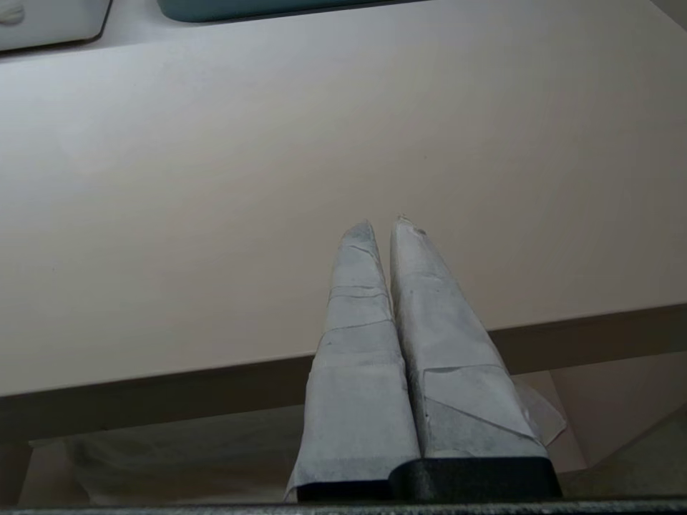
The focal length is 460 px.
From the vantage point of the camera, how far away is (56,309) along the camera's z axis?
8.22 inches

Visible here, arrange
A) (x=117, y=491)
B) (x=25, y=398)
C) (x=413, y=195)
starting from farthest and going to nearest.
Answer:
(x=117, y=491)
(x=413, y=195)
(x=25, y=398)

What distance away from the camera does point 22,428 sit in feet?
0.66

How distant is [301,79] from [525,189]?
0.594ft

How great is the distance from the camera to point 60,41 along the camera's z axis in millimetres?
389

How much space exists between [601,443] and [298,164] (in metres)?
0.49

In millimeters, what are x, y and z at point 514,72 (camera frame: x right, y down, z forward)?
(118, -128, 315)

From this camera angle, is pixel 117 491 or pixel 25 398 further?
pixel 117 491

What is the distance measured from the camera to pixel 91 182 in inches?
10.48

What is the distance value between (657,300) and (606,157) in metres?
0.10

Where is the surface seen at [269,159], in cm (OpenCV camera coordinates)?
(-4.3, -5.7, 26.9)

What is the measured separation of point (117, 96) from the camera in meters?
0.33

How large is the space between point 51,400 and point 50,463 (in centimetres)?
56.3

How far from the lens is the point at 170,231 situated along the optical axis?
0.775 ft

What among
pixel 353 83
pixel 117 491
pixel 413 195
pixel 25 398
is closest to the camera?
pixel 25 398

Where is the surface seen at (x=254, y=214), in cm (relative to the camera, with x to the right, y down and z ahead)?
(-4.6, -2.2, 24.0)

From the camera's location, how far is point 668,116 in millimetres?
274

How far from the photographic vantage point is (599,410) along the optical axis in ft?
1.70

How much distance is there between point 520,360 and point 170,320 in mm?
157

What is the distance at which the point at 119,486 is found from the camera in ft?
1.94

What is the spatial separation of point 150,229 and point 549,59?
0.29 meters

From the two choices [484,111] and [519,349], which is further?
[484,111]

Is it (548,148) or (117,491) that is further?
(117,491)
